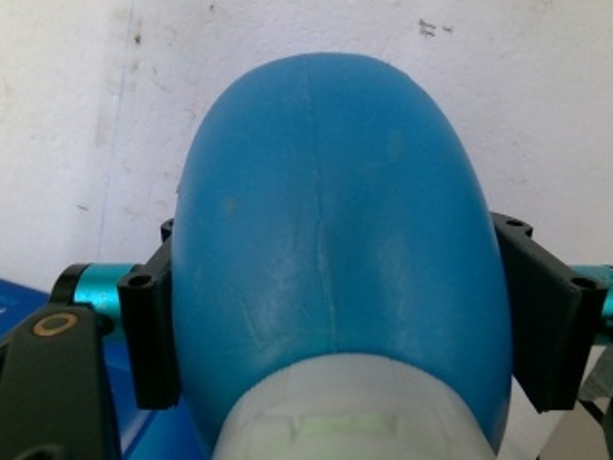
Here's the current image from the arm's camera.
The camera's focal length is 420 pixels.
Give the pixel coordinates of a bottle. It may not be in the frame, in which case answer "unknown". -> column 334, row 250
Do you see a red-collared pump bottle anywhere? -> no
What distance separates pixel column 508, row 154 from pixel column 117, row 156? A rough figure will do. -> 20 cm
